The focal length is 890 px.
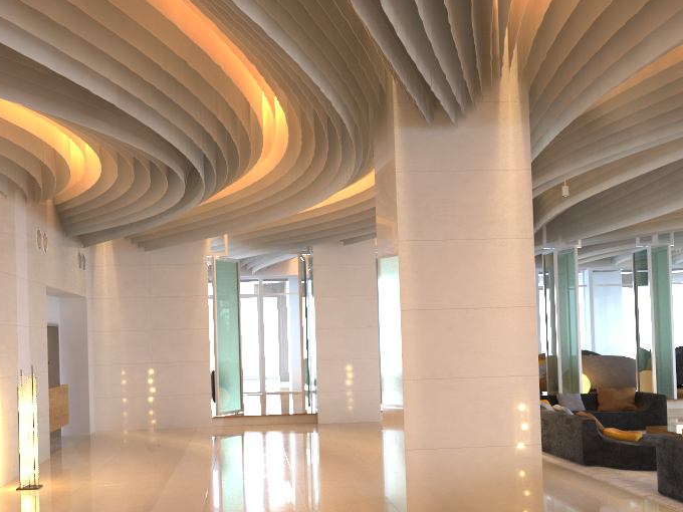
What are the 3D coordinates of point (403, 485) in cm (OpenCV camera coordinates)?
(56, 208, 799)

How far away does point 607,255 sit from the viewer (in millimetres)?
22516

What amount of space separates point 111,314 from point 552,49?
12001mm

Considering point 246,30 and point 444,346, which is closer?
point 246,30

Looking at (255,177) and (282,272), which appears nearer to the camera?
(255,177)

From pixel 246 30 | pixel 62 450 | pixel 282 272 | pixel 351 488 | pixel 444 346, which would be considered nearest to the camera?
pixel 246 30

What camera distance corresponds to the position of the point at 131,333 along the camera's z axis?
17.4 metres

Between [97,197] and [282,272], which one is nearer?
[97,197]

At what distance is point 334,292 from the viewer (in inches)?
693

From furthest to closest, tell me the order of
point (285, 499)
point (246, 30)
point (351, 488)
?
1. point (351, 488)
2. point (285, 499)
3. point (246, 30)

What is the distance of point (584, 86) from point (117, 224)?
843 cm

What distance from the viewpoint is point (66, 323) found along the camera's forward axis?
16.7 meters

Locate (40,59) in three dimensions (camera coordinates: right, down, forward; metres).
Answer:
(-1.98, -1.28, 5.89)

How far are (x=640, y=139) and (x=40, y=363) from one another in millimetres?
8623

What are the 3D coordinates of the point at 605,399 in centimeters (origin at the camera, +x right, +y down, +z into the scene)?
(442, 241, 1496)

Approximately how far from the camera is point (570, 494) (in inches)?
351

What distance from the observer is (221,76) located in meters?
8.04

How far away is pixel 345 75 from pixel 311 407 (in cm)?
1293

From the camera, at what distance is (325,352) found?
57.3 feet

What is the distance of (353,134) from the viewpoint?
28.3 feet

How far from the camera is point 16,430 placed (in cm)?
1121

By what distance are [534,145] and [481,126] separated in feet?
5.31

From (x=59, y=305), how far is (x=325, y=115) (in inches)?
377
